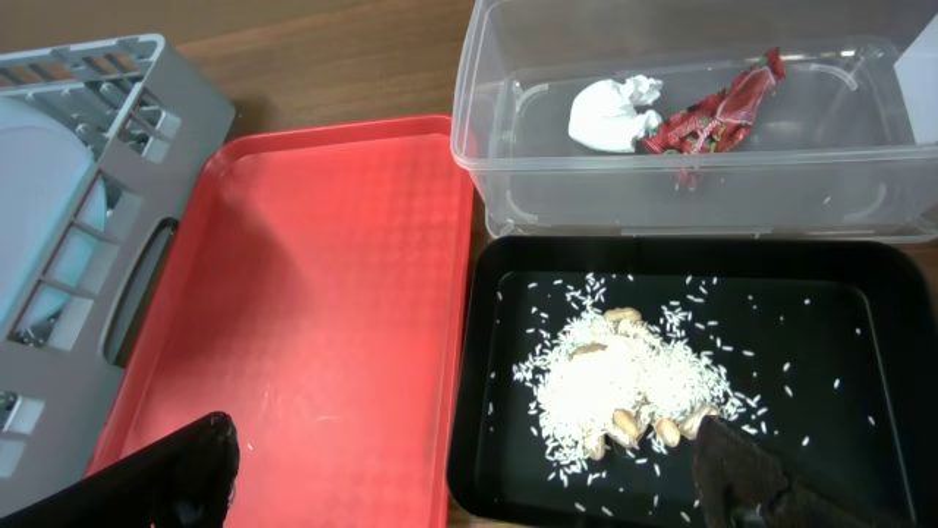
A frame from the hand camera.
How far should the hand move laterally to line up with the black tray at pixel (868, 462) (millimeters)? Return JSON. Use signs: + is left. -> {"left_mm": -233}
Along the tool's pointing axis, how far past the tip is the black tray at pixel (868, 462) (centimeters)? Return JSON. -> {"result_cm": 13.0}
